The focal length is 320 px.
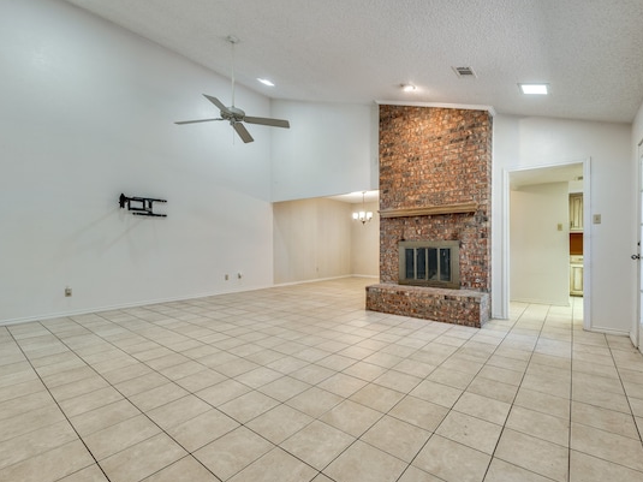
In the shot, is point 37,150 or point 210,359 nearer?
point 210,359

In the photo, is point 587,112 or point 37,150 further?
point 37,150

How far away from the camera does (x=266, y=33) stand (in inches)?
158

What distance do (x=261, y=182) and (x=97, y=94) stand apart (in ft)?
11.3

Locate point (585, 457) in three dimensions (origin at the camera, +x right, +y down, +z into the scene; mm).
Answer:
(1411, 1152, 1590)

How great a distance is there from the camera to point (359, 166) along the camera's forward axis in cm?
637

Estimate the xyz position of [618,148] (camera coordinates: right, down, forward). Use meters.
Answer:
(3.66, -1.14, 3.70)

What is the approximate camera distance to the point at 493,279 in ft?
15.1

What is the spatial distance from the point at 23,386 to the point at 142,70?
5428 millimetres

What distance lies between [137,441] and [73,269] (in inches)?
174

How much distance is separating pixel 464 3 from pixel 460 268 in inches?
135

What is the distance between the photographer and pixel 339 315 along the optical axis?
499 cm

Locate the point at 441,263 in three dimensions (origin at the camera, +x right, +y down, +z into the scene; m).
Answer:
(1.93, 0.36, 4.94)

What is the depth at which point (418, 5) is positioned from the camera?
8.35 feet

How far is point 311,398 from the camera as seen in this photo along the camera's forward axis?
7.67 ft

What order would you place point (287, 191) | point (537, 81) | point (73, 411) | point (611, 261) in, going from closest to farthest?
point (73, 411) < point (537, 81) < point (611, 261) < point (287, 191)

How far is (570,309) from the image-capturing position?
5.06 metres

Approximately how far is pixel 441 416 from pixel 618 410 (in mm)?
1228

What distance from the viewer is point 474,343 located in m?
3.49

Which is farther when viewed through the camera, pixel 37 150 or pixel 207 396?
pixel 37 150

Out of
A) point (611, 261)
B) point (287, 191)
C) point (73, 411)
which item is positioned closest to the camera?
point (73, 411)

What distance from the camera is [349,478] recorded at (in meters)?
1.52

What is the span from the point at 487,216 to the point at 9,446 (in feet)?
17.1
